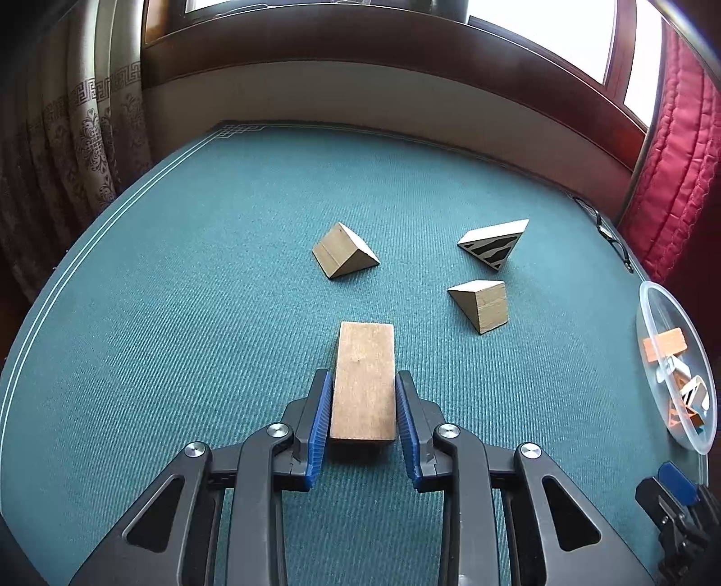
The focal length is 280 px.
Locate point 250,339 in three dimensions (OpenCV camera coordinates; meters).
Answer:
(-0.059, 0.019, 0.141)

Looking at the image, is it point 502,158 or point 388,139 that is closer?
point 388,139

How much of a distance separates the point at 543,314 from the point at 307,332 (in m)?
0.17

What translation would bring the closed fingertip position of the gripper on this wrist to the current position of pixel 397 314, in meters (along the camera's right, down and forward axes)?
(0.022, -0.029, 0.033)

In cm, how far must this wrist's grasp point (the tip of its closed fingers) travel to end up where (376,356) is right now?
1.5

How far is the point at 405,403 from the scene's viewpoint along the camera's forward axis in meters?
0.10

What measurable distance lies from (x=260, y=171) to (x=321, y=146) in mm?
105

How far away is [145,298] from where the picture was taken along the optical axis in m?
0.15

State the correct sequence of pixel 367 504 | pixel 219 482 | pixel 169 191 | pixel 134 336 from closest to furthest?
pixel 219 482, pixel 367 504, pixel 134 336, pixel 169 191

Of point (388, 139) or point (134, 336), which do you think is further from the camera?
point (388, 139)

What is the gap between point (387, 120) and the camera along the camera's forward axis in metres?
0.39

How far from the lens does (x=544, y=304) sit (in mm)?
187

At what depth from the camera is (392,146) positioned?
0.35 meters

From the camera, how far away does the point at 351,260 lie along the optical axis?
172 millimetres

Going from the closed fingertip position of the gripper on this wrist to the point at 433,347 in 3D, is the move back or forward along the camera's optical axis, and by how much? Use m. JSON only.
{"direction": "forward", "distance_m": 0.022}

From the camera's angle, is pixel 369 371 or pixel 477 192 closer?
pixel 369 371

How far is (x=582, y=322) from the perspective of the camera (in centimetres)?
18.1

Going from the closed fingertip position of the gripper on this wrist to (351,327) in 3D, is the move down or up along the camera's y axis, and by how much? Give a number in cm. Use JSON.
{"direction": "up", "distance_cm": 2.4}

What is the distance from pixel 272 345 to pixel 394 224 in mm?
142

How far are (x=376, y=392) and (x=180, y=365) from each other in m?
0.10

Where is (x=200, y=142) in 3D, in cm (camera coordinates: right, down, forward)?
(-24.8, -25.2, 32.3)

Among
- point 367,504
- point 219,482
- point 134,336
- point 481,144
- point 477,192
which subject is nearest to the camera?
point 219,482

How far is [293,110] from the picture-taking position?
1.264 ft

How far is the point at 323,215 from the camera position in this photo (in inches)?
8.65

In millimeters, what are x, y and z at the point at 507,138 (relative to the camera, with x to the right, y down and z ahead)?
(265, -299, 381)

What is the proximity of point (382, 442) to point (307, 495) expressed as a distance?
0.134ft

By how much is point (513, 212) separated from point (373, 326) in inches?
10.04
